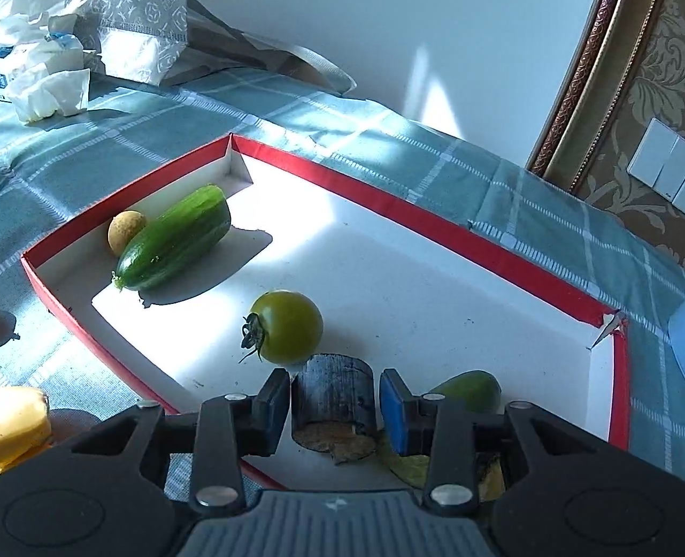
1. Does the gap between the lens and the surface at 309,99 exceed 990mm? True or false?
false
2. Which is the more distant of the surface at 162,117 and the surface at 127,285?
the surface at 162,117
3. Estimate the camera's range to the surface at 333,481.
153mm
